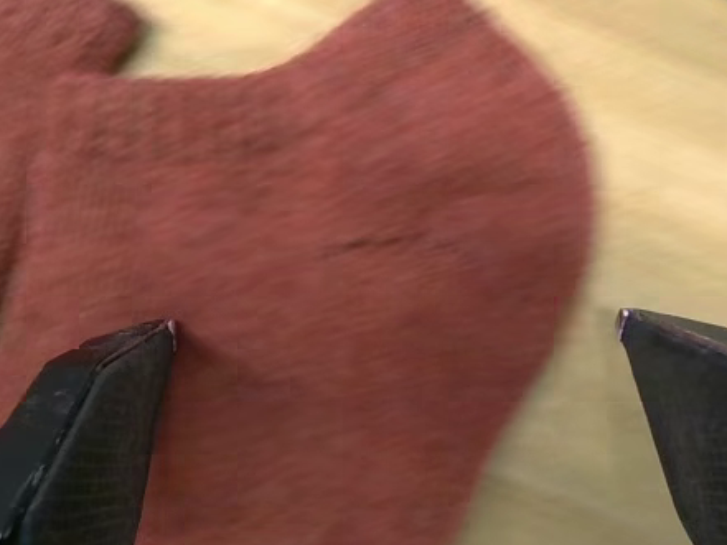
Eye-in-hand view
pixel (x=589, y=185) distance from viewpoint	4.4 inches
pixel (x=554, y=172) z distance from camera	4.4 inches
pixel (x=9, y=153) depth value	4.1 inches
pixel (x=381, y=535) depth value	3.8 inches
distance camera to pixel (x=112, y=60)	4.4 inches
